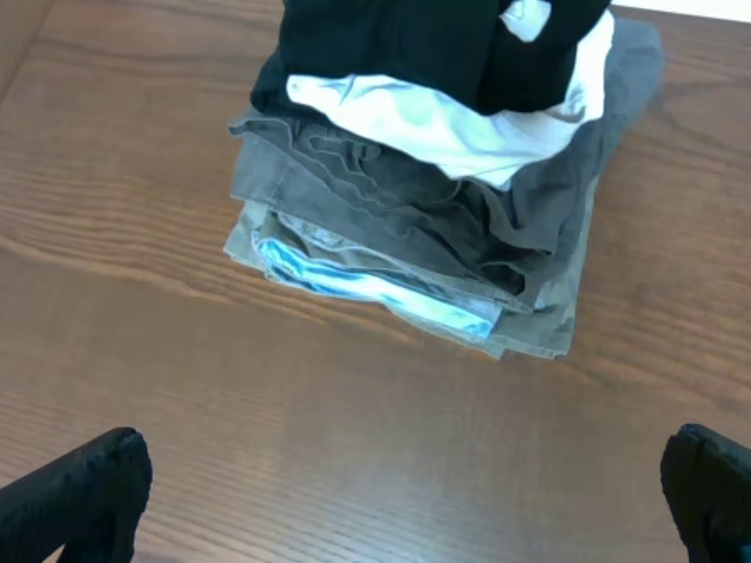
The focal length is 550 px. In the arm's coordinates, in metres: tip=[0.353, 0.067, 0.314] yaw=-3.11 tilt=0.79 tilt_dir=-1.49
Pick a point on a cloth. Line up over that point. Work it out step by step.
Cloth: at (398, 113)
Where the gripper would land: (428, 451)
Error right in the picture ≈ -0.017 m
Error up in the picture ≈ 0.215 m
Picture right, in the arm's axes = (cos(yaw), sin(yaw)) = (cos(-3.11), sin(-3.11)) = (-1.000, -0.032)
Picture up, in the arm's axes = (-sin(yaw), cos(yaw)) = (0.032, -1.000)
Move = error right × picture right + error up × picture up = -0.017 × (-1.000, -0.032) + 0.215 × (0.032, -1.000) = (0.024, -0.214) m
New position = tip + move = (0.353, 0.067) + (0.024, -0.214) = (0.377, -0.147) m
Length of the move = √(0.024² + (-0.214)²) = 0.215 m
Lined up already (within 0.02 m)? 0.215 ≥ 0.02, so no
